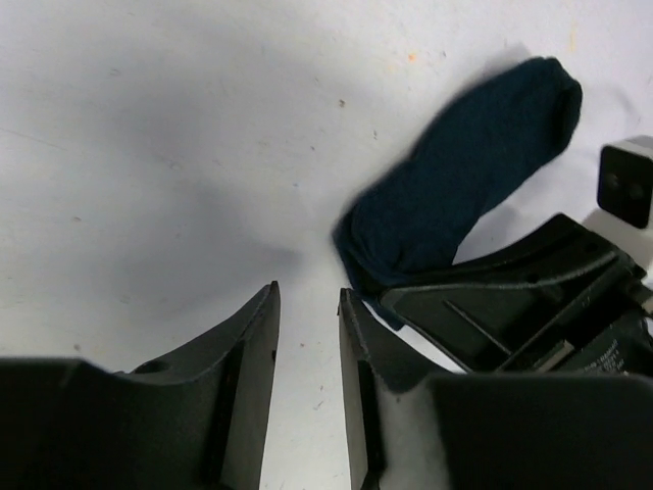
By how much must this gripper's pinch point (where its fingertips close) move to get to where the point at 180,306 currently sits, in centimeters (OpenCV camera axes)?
(-5.5, 0.7, 1.7)

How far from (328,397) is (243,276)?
118 millimetres

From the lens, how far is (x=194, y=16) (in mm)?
127

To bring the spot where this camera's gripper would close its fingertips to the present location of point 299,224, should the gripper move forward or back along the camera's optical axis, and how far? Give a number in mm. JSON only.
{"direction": "forward", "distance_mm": 36}

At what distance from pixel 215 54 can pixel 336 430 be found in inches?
9.52

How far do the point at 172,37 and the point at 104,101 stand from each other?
3.0cm

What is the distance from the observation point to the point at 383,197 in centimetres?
20.5

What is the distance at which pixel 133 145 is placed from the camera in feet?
0.433

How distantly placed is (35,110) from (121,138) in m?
0.024

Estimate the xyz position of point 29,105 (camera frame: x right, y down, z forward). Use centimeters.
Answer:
(-8.4, -4.0, 11.2)

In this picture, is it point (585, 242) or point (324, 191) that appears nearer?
point (324, 191)

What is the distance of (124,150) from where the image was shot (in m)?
0.131

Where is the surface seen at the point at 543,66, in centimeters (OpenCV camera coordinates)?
(12.8, -10.6, 23.2)

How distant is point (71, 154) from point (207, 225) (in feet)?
0.171

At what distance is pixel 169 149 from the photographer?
13.9cm

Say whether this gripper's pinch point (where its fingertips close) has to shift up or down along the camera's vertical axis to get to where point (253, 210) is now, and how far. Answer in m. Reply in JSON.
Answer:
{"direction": "up", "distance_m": 0.033}

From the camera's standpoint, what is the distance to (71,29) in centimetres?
11.1

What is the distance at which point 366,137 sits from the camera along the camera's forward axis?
188 millimetres

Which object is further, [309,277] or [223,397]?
[309,277]

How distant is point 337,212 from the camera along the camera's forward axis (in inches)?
7.71

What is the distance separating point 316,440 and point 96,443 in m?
0.255

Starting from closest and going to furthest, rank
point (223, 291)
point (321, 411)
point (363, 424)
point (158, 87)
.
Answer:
point (363, 424), point (158, 87), point (223, 291), point (321, 411)

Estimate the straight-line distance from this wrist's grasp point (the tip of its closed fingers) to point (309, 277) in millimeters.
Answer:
53

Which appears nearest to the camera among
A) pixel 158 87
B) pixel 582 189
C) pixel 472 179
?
pixel 158 87

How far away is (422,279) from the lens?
22.2 centimetres

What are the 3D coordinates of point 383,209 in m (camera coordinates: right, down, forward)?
(0.030, -0.020, 0.207)

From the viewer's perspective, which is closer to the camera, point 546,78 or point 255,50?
point 255,50
